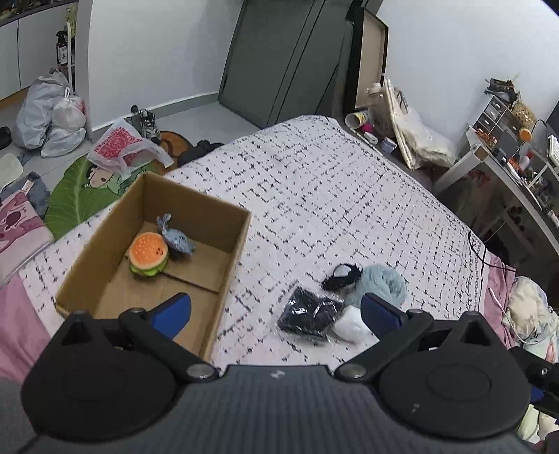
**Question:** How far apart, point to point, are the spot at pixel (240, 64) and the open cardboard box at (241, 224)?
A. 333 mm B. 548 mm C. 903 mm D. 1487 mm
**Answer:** D.

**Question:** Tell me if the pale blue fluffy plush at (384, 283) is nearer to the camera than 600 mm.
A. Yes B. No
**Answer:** A.

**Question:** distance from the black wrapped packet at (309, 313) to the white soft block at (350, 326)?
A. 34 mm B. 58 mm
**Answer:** B.

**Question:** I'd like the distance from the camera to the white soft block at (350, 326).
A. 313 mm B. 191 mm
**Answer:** A.

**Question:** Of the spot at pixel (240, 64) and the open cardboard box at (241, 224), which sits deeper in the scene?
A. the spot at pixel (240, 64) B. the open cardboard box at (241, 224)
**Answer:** A.

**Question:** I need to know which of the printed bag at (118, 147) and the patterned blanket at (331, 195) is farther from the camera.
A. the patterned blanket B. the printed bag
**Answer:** B.

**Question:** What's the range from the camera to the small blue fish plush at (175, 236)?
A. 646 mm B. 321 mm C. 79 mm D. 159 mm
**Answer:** B.

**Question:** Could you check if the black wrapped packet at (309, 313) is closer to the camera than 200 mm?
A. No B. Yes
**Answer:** A.

